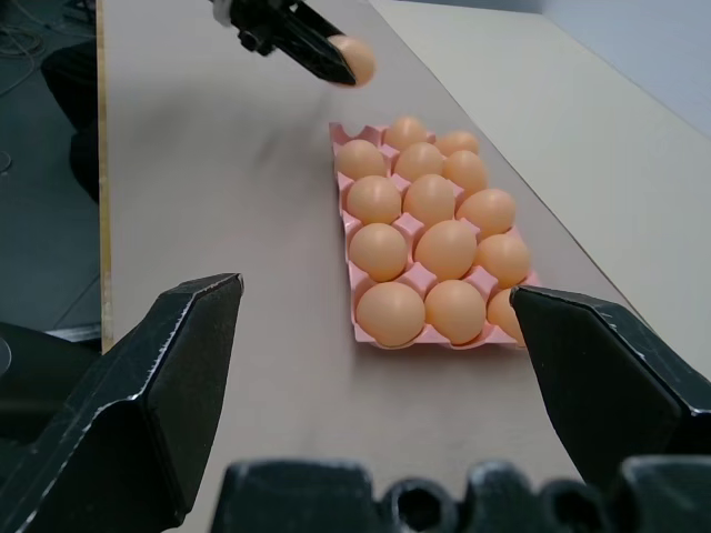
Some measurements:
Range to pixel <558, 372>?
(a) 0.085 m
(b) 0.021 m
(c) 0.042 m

(a)

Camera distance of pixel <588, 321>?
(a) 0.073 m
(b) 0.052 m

(a)

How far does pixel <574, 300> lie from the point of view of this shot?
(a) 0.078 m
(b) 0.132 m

(a)

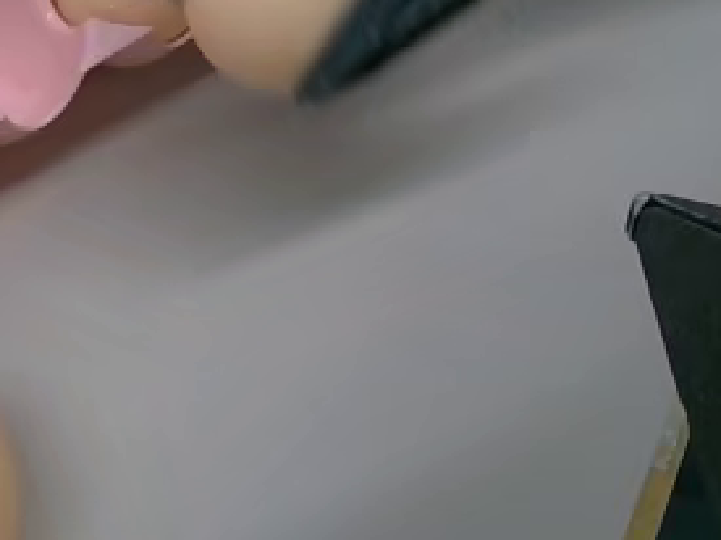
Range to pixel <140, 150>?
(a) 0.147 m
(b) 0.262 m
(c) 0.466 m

(b)

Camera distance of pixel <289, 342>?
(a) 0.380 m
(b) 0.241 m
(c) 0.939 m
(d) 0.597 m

(b)

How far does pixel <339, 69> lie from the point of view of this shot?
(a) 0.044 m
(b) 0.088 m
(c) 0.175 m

(c)

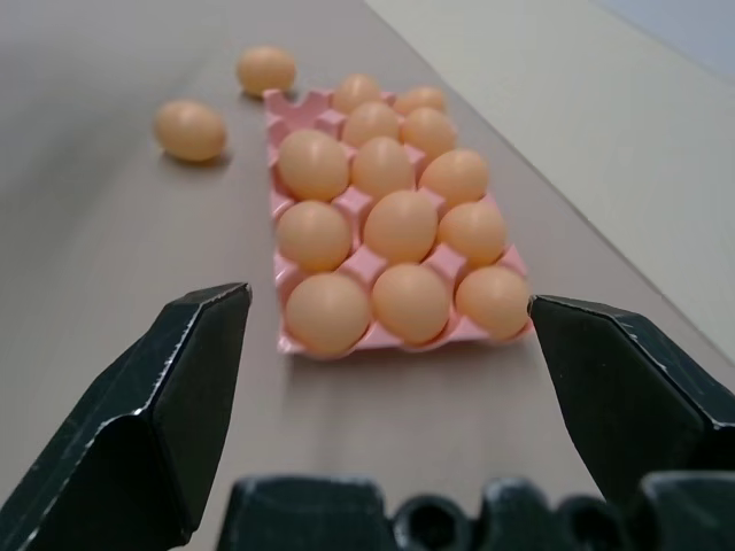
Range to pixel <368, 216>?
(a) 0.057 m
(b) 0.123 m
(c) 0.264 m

(c)

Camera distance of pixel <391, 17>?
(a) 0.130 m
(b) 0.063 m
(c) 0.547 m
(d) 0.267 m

(c)

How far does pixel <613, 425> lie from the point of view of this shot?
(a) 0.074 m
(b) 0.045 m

(a)

